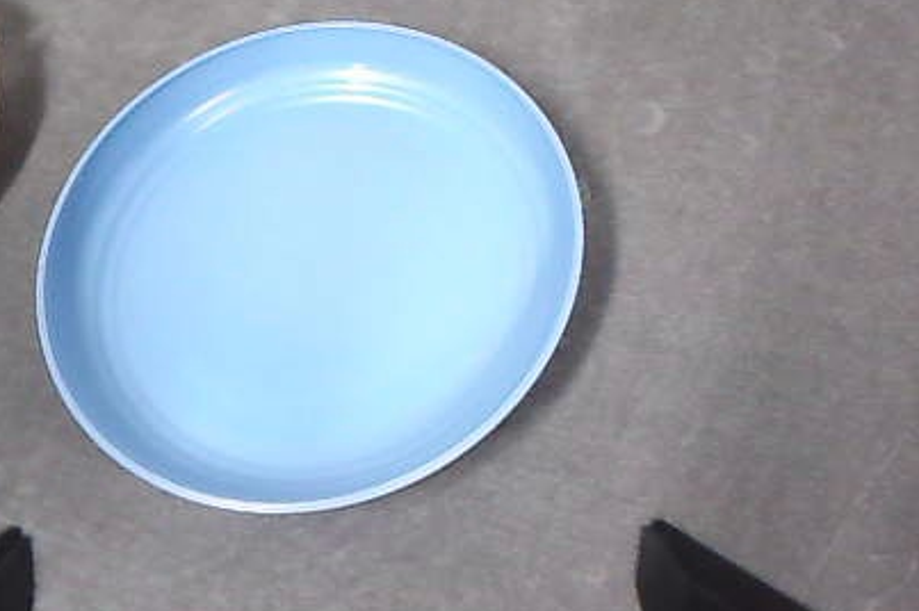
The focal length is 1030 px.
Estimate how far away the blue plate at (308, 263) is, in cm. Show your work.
Physical span ≈ 19.6 cm
Edge pixels: (39, 267), (578, 267)
Span in the image = 578 - 39 = 539 px
Distance = focal length · physical span / span in the image = 1030 · 19.6 / 539 = 37.5 cm
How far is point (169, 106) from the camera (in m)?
0.417
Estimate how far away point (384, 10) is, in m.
0.445
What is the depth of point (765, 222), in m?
0.368
